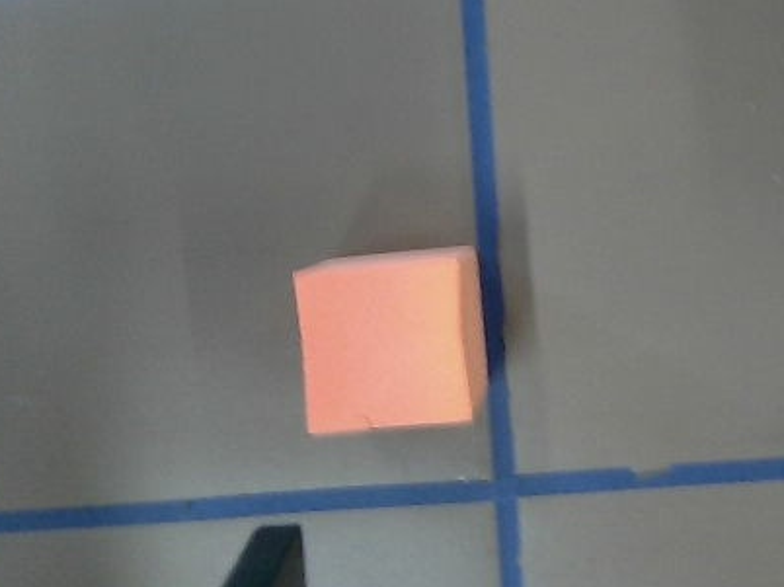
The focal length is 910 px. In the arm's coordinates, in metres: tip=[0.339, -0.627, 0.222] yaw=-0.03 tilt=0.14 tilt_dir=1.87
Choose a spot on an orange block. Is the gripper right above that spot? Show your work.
Orange block: at (392, 340)
Where the gripper would land: (565, 366)
Gap right in the picture ≈ -0.062 m
Gap up in the picture ≈ 0.019 m
Picture right, in the arm's axes = (cos(yaw), sin(yaw)) = (cos(-0.03), sin(-0.03)) = (1.000, -0.030)
Picture up, in the arm's axes = (-sin(yaw), cos(yaw)) = (0.030, 1.000)
Move = gap right × picture right + gap up × picture up = -0.062 × (1.000, -0.030) + 0.019 × (0.030, 1.000) = (-0.061, 0.021) m
New position = tip + move = (0.339, -0.627) + (-0.061, 0.021) = (0.278, -0.606) m
Length of the move = √((-0.061)² + 0.021²) = 0.065 m
Lined up (within 0.02 m)? 0.065 ≥ 0.02, so no
